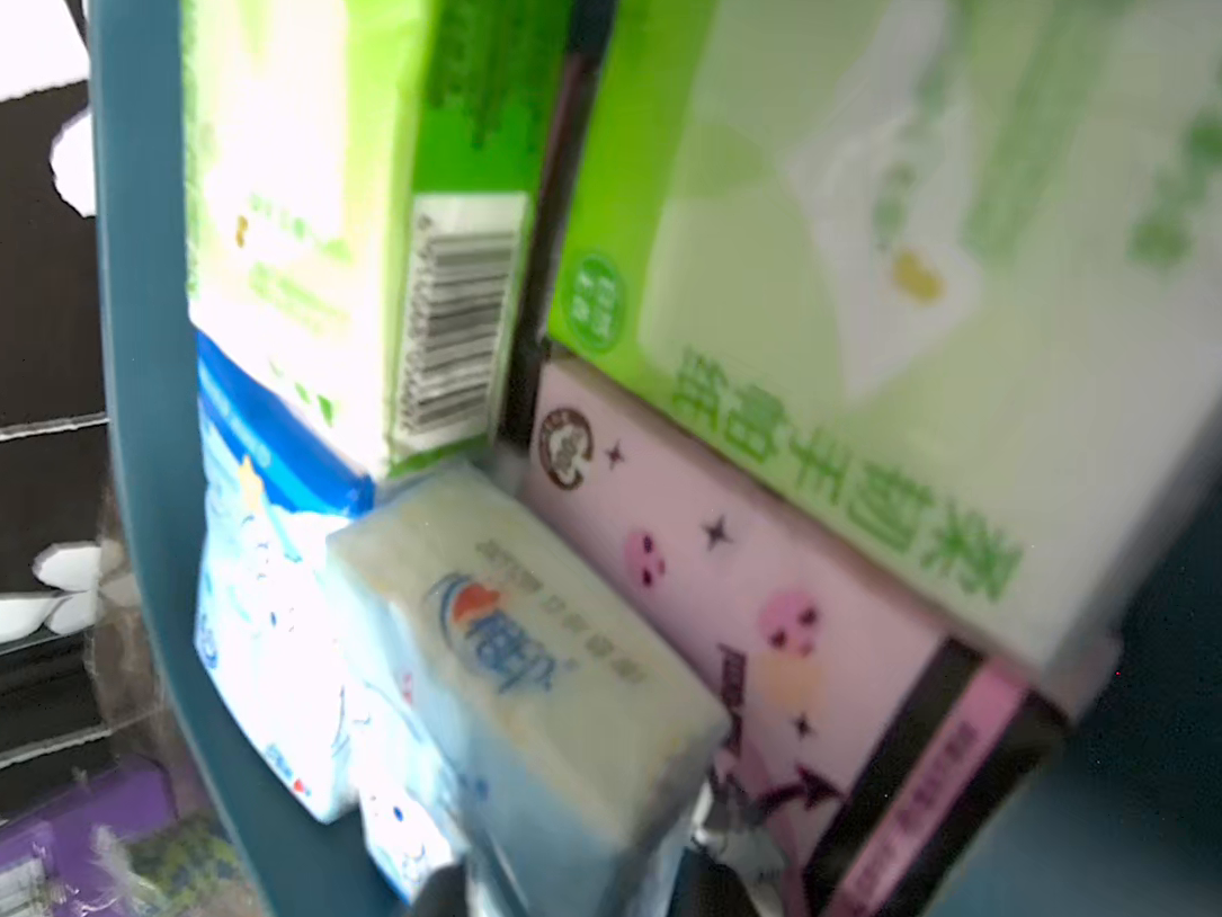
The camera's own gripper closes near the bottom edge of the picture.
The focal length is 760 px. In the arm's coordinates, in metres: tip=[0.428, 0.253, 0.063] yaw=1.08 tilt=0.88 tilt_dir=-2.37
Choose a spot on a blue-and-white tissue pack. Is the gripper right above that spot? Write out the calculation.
Blue-and-white tissue pack: pixel (533, 701)
Going straight down, the gripper lands at: (576, 888)
Gap right in the image ~ -0.002 m
Gap up in the image ~ 0.026 m
Image right, in the arm's axes = (cos(yaw), sin(yaw)) = (cos(1.08), sin(1.08)) = (0.471, 0.882)
Image up, in the arm's axes = (-sin(yaw), cos(yaw)) = (-0.882, 0.471)
Move = gap right * image right + gap up * image up = -0.002 * (0.471, 0.882) + 0.026 * (-0.882, 0.471) = (-0.024, 0.010) m
Goal = tip + move = (0.428, 0.253) + (-0.024, 0.010) = (0.404, 0.263) m
Length of the move = sqrt((-0.024)**2 + 0.010**2) = 0.026 m
Lined up (within 0.02 m)? 0.026 >= 0.02, so no
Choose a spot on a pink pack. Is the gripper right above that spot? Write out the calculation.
Pink pack: pixel (791, 630)
Going straight down, the gripper lands at: (576, 888)
Gap right in the image ~ 0.018 m
Gap up in the image ~ 0.034 m
Image right, in the arm's axes = (cos(yaw), sin(yaw)) = (cos(1.08), sin(1.08)) = (0.471, 0.882)
Image up, in the arm's axes = (-sin(yaw), cos(yaw)) = (-0.882, 0.471)
Move = gap right * image right + gap up * image up = 0.018 * (0.471, 0.882) + 0.034 * (-0.882, 0.471) = (-0.022, 0.032) m
Goal = tip + move = (0.428, 0.253) + (-0.022, 0.032) = (0.406, 0.285) m
Length of the move = sqrt((-0.022)**2 + 0.032**2) = 0.039 m
Lined up (within 0.02 m)? 0.039 >= 0.02, so no
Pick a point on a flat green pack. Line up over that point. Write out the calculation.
Flat green pack: pixel (964, 231)
Going straight down, the gripper lands at: (576, 888)
Gap right in the image ~ 0.031 m
Gap up in the image ~ 0.073 m
Image right, in the arm's axes = (cos(yaw), sin(yaw)) = (cos(1.08), sin(1.08)) = (0.471, 0.882)
Image up, in the arm's axes = (-sin(yaw), cos(yaw)) = (-0.882, 0.471)
Move = gap right * image right + gap up * image up = 0.031 * (0.471, 0.882) + 0.073 * (-0.882, 0.471) = (-0.050, 0.062) m
Goal = tip + move = (0.428, 0.253) + (-0.050, 0.062) = (0.378, 0.315) m
Length of the move = sqrt((-0.050)**2 + 0.062**2) = 0.080 m
Lined up already (within 0.02 m)? 0.080 >= 0.02, so no
